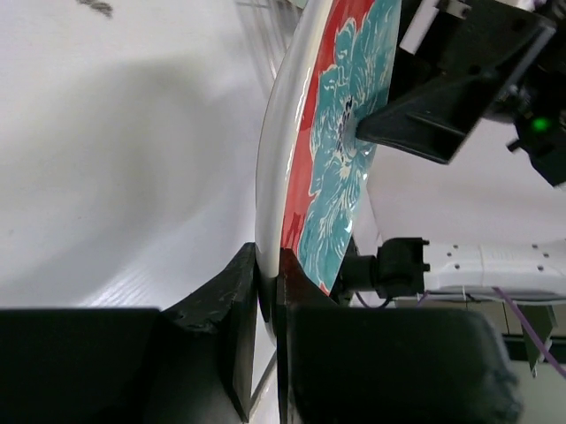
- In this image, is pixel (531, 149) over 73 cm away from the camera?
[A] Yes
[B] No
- [B] No
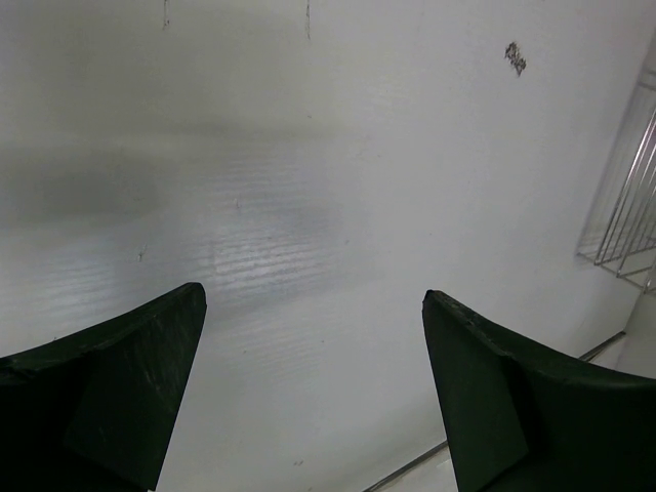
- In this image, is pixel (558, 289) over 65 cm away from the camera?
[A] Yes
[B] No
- [B] No
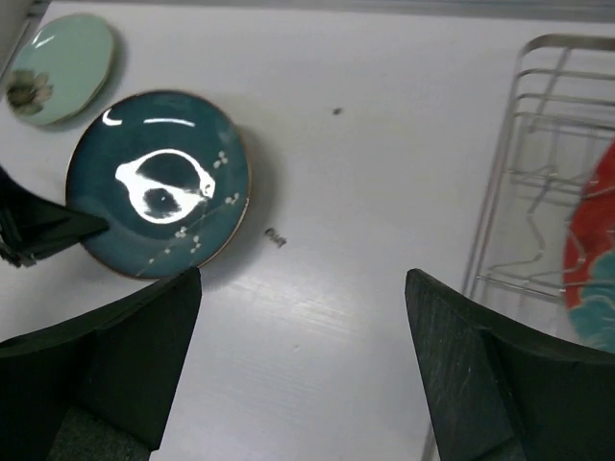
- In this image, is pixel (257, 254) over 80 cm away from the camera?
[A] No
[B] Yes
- [A] No
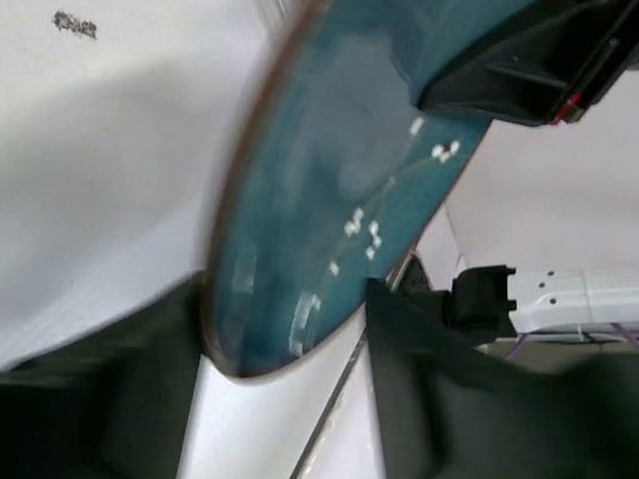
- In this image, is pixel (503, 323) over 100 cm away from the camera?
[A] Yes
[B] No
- [B] No
